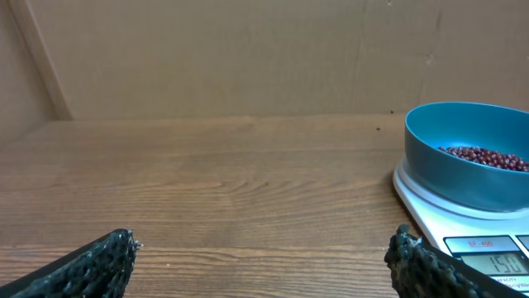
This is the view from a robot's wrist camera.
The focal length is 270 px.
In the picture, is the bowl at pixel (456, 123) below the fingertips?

No.

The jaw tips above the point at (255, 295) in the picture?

Yes.

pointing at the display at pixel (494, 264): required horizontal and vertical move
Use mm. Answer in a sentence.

You point straight at the display at pixel (494, 264) after moving 213 mm to the right and 132 mm down.

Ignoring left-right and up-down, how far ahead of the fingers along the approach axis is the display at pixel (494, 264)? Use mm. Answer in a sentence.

The axial distance from the jaws to the display at pixel (494, 264) is 105 mm.

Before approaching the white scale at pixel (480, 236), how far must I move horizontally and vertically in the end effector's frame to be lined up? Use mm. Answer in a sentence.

In the gripper's frame, pointing the fingers straight at the white scale at pixel (480, 236) calls for a shift of 219 mm to the right and 126 mm down.

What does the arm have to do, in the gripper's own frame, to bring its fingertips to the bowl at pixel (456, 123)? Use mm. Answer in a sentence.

Measured from the fingertips in the gripper's own frame, the bowl at pixel (456, 123) lies 264 mm to the right, 58 mm down and 277 mm forward.

